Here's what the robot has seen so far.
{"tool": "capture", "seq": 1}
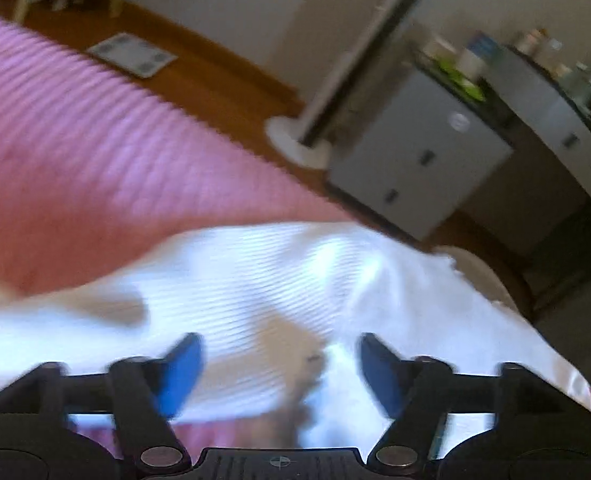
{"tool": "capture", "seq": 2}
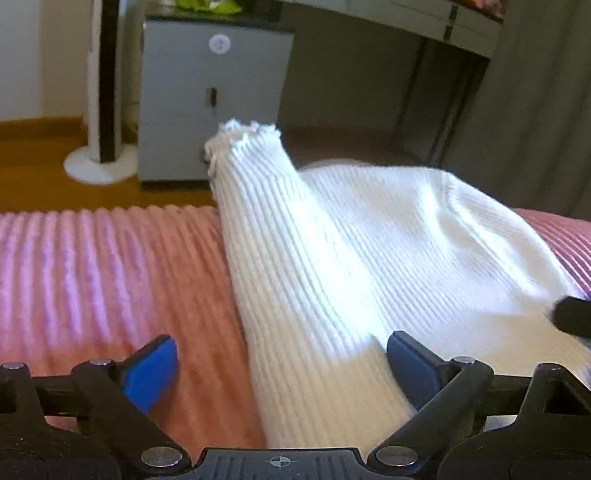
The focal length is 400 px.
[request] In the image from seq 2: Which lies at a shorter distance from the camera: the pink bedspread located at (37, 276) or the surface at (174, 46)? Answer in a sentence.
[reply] Between the pink bedspread located at (37, 276) and the surface at (174, 46), the one more in the foreground is the pink bedspread located at (37, 276).
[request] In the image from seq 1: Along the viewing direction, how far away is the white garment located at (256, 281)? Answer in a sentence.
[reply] The image puts the white garment located at (256, 281) at a depth of 0.243 m.
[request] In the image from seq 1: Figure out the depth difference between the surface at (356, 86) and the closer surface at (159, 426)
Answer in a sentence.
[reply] Compared with the surface at (159, 426), the surface at (356, 86) is farther from the lens by 1.198 m.
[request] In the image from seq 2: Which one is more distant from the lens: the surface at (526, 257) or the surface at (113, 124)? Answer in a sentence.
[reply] In terms of distance to the camera, between the surface at (526, 257) and the surface at (113, 124) the larger belongs to the surface at (113, 124).
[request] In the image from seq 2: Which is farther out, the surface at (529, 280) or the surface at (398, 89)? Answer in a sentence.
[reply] In terms of distance to the camera, between the surface at (529, 280) and the surface at (398, 89) the larger belongs to the surface at (398, 89).
